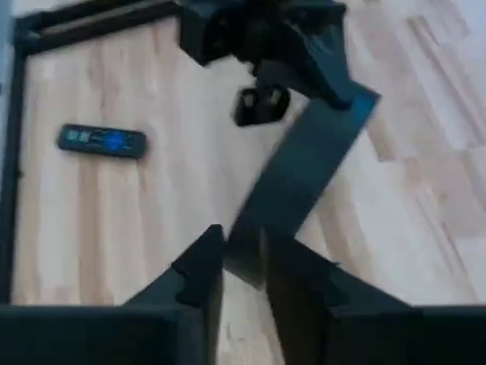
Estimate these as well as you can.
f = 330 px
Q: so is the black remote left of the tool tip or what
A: yes
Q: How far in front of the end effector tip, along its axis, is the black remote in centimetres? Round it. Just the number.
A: 36
